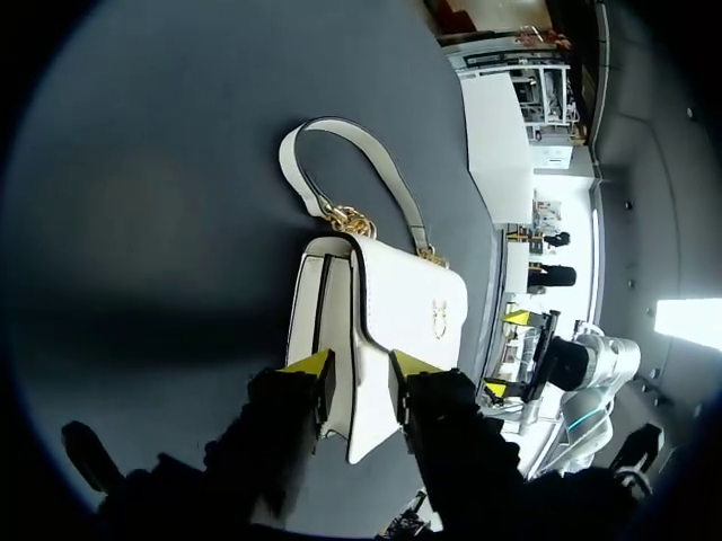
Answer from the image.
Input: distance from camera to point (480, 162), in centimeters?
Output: 44.2 centimeters
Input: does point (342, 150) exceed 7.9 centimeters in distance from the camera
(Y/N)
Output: Y
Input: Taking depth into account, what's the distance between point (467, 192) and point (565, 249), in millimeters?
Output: 5589 millimeters
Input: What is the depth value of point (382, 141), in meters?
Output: 0.216 meters
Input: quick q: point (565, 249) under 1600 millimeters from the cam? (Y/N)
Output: N
